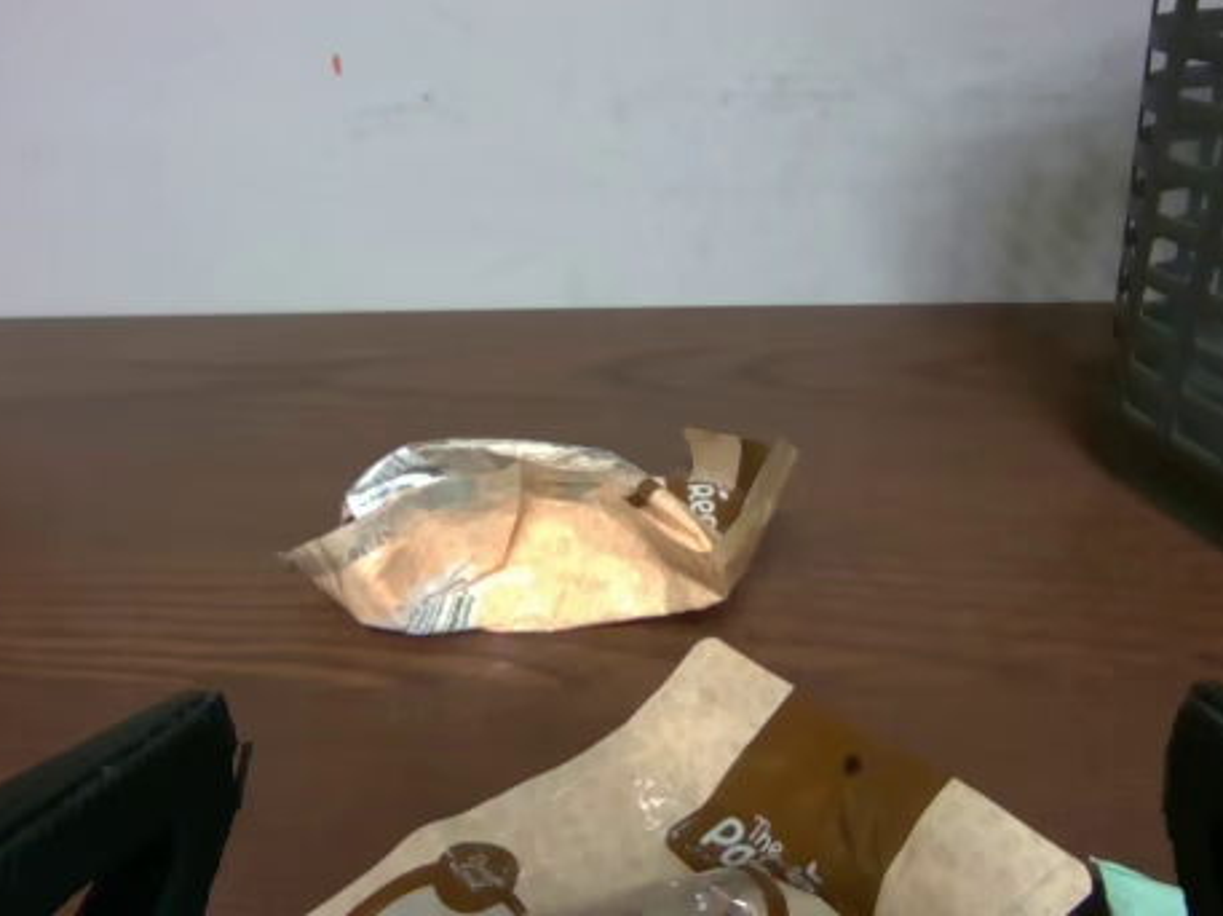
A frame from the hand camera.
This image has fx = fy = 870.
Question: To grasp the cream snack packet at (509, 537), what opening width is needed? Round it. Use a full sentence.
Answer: Edge to edge, the cream snack packet at (509, 537) spans 8 cm.

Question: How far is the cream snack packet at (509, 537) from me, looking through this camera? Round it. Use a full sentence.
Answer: Looking through the camera, the cream snack packet at (509, 537) is about 34 cm away.

